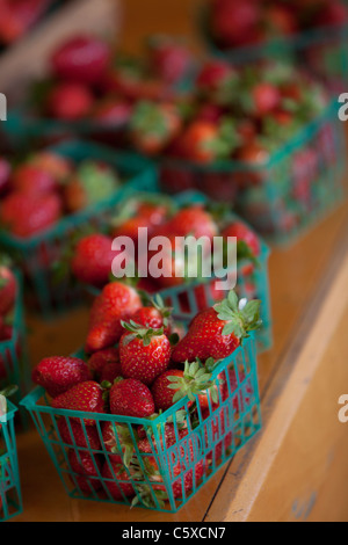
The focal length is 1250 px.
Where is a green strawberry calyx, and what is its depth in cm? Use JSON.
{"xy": [193, 382], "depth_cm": 67.3}
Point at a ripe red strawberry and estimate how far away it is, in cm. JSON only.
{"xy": [218, 331], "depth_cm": 69.5}
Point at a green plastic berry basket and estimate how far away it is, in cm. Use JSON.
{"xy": [166, 443], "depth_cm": 67.7}
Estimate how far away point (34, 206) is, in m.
0.923
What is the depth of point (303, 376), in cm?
81.5
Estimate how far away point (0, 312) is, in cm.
80.7
